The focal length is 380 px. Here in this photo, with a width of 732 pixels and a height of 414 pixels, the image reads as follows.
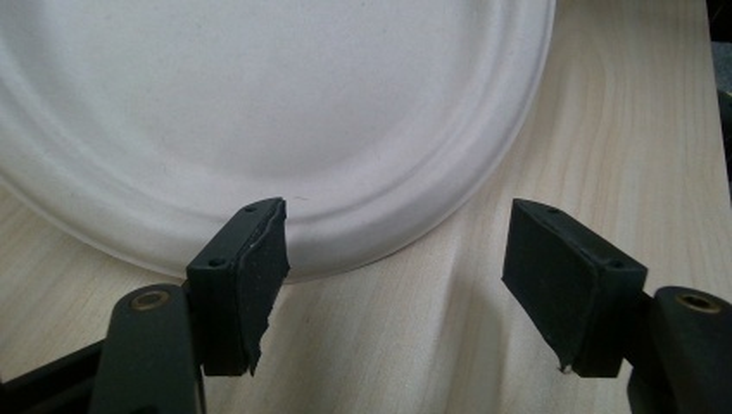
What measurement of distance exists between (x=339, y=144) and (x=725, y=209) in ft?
0.462

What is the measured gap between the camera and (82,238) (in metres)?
0.117

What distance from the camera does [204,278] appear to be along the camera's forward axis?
62 millimetres

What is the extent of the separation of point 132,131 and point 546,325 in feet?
0.439

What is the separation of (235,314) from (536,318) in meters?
0.063

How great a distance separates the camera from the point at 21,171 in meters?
0.103

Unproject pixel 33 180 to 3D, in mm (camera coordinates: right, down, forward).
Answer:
(-93, -8, 104)

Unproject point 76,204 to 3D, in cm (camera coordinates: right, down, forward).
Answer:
(-8.7, -0.1, 11.1)

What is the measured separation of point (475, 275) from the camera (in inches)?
4.65

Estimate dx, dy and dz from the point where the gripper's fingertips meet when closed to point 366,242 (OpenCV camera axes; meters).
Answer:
(-0.009, 0.003, 0.003)

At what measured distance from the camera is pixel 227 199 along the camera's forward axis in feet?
0.378

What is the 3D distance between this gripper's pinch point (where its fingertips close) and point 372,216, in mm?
10

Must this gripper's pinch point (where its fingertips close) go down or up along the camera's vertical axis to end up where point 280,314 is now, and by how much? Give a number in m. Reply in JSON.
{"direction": "down", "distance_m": 0.024}

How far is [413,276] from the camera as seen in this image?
11.7cm

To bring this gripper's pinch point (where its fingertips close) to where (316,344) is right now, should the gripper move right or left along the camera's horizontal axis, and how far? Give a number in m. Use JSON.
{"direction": "left", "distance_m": 0.024}

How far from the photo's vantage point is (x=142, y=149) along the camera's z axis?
0.121 metres

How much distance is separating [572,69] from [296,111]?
0.124 meters

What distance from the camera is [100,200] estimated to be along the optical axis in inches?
4.05

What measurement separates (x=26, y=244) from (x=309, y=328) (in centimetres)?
9.3

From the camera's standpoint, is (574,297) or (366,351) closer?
(574,297)

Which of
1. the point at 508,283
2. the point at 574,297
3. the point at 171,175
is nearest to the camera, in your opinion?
the point at 574,297

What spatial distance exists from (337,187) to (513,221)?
52mm

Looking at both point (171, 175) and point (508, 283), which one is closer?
point (508, 283)

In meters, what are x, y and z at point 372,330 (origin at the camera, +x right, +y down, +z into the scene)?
(0.002, 0.036, 0.109)

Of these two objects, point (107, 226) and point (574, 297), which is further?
point (107, 226)

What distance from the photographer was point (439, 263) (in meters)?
0.119

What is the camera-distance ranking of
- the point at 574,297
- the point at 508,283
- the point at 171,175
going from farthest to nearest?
the point at 171,175 > the point at 508,283 > the point at 574,297
